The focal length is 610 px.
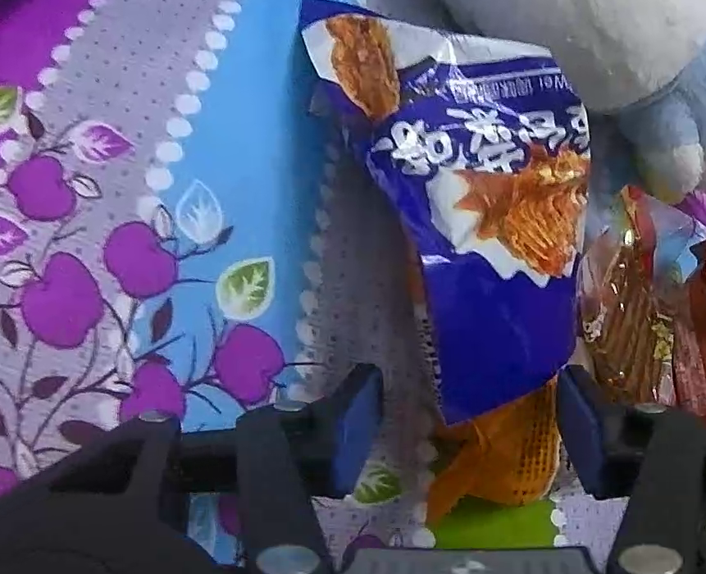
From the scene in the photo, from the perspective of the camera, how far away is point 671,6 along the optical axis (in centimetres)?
20.0

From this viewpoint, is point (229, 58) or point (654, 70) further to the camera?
point (654, 70)

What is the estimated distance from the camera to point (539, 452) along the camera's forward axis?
0.535ft

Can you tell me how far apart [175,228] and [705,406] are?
224mm

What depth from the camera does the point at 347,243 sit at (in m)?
0.190

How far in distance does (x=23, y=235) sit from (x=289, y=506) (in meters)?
0.104

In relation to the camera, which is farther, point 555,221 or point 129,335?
point 555,221

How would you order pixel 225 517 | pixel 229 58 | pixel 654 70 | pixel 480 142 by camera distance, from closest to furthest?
pixel 225 517 < pixel 480 142 < pixel 229 58 < pixel 654 70

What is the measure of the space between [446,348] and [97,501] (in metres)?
0.092

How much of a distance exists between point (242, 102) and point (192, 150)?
0.026m

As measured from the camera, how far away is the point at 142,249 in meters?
0.156

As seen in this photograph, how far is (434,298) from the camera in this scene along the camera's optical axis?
14.4 centimetres

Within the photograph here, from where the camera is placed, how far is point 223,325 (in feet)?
0.532

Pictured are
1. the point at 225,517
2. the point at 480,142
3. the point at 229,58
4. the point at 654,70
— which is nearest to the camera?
the point at 225,517

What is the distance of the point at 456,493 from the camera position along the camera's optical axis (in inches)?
6.65

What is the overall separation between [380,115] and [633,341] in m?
0.133

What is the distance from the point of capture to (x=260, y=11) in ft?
0.665

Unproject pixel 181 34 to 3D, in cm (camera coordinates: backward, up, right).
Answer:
(-18.3, 8.0, -5.9)

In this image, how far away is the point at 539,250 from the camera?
0.168m

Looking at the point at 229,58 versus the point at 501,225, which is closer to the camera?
the point at 501,225

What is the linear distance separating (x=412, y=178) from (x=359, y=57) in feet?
0.179

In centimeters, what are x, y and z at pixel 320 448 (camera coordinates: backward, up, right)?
(-10.6, -2.8, -0.6)

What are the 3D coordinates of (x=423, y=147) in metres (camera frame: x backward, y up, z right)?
(-0.162, 0.038, 0.019)
